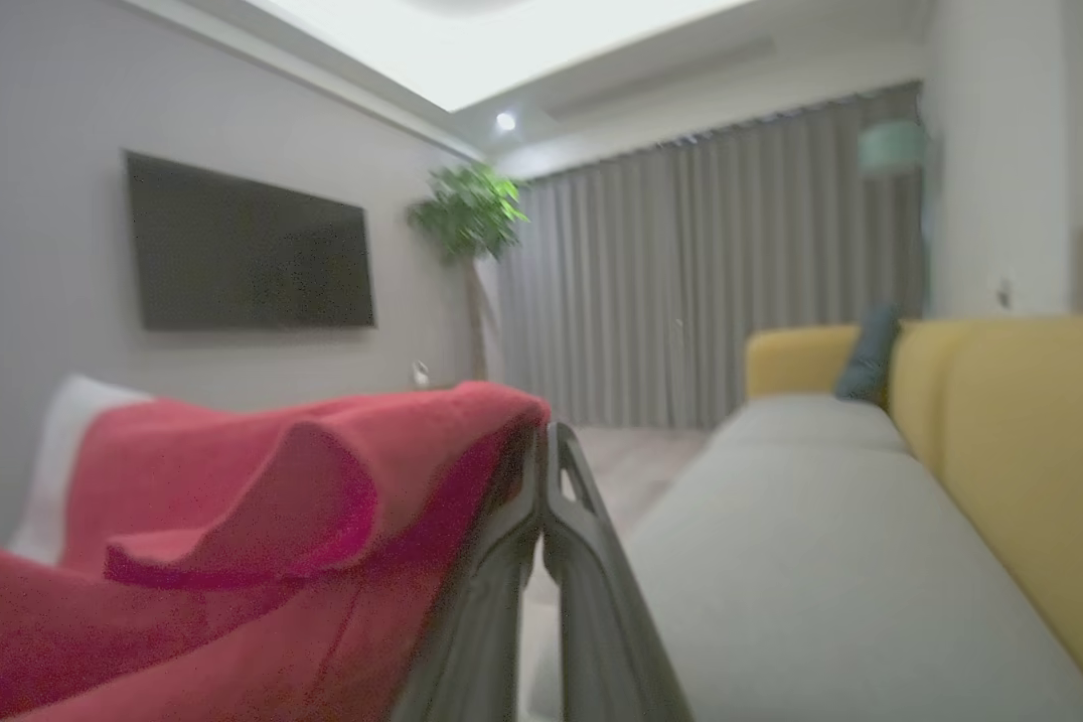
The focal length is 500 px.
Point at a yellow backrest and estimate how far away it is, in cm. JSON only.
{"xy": [1049, 449], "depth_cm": 63.3}
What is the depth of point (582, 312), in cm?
399.7
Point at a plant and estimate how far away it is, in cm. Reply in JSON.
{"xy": [470, 212], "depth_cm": 348.3}
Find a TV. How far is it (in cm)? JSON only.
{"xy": [244, 249], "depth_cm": 241.4}
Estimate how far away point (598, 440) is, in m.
3.472
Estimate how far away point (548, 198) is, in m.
4.015
